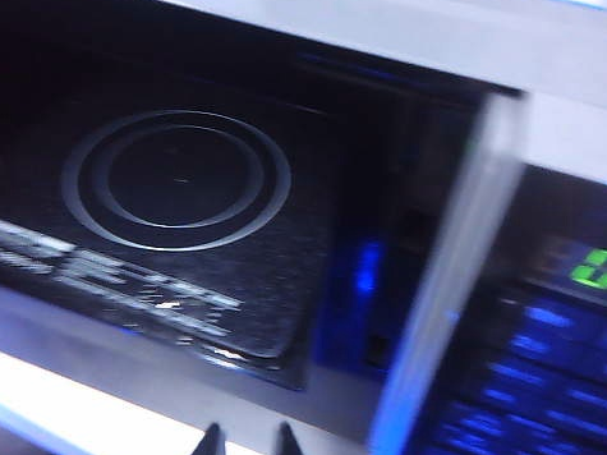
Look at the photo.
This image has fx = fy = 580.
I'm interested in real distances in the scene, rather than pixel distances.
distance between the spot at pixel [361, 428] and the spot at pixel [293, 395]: 4.2 cm.
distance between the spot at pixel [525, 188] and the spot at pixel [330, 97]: 6.9 cm.
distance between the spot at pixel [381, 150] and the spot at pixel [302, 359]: 17.9 cm.
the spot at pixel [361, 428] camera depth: 32.8 cm.
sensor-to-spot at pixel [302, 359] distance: 33.7 cm.
